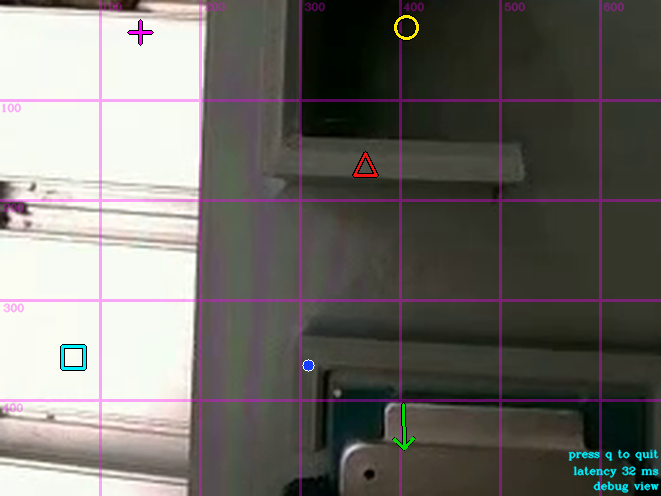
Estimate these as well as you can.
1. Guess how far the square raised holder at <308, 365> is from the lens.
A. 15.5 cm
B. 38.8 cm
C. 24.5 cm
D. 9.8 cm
A.
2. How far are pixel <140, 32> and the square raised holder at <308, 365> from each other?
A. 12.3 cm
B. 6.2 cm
B.
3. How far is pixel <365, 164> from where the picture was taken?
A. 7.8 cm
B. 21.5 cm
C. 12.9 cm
C.
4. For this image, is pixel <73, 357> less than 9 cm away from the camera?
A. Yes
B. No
B.
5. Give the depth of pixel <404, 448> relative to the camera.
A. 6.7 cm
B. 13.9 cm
B.
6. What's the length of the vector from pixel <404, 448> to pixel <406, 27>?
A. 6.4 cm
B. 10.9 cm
A.
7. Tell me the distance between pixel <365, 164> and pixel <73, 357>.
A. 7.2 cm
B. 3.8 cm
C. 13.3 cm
A.
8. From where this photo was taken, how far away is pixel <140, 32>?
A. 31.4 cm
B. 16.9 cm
B.
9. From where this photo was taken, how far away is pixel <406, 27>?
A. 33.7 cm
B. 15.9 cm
B.
